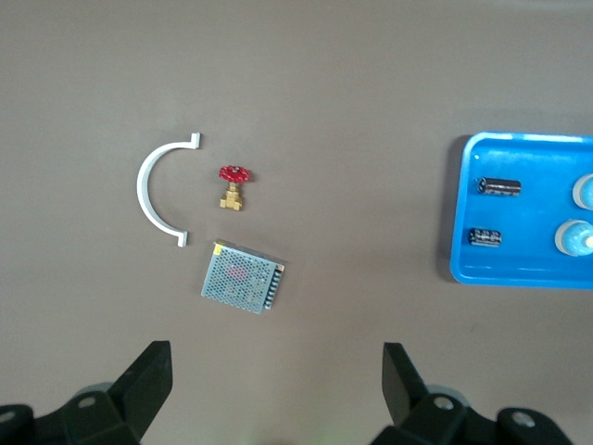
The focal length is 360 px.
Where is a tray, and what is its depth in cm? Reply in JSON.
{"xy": [548, 162], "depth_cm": 62.7}
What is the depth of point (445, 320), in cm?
67.8
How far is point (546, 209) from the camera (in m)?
0.64
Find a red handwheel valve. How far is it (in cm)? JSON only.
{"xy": [233, 173], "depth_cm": 59.7}
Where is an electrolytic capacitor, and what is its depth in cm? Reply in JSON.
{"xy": [488, 185], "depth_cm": 61.1}
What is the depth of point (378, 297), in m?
0.67
